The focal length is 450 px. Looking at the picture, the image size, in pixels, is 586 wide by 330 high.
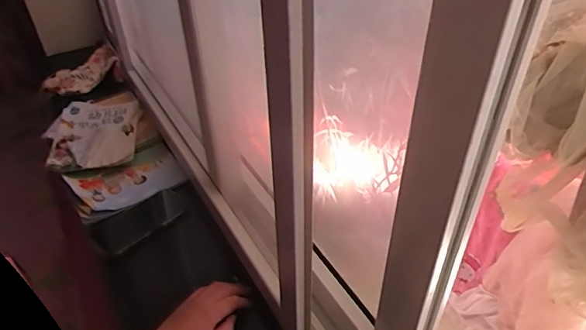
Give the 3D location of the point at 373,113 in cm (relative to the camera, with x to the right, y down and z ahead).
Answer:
(7.3, -4.7, 40.6)

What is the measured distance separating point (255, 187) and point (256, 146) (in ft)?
0.238

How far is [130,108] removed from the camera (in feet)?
3.331

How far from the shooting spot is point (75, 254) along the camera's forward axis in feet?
4.167

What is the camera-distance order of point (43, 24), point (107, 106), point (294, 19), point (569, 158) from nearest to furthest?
point (294, 19)
point (569, 158)
point (107, 106)
point (43, 24)

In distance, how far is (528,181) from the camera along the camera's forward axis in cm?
56.7

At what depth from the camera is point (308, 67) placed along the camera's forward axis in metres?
0.351

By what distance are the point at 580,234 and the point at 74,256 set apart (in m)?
1.230

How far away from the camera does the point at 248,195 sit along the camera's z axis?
2.477ft

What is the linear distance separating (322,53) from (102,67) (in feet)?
3.071

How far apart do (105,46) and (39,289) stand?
663 millimetres

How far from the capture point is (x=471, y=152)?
29.3cm

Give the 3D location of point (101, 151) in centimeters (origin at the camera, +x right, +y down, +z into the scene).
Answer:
(-38.5, -2.7, 89.8)

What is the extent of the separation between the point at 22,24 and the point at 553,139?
1.630 metres

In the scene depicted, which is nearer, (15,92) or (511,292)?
(511,292)

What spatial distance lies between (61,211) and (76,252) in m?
0.128

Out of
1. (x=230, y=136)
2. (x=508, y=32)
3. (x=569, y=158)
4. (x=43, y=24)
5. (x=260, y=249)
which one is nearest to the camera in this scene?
(x=508, y=32)

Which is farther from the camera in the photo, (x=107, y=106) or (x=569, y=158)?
(x=107, y=106)

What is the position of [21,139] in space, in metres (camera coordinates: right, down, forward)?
(-0.937, -0.090, 1.542)

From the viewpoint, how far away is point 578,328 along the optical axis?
28.39 inches

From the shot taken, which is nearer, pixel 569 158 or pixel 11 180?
pixel 569 158

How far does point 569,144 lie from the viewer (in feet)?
1.608

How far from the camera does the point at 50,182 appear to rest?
131.4 cm
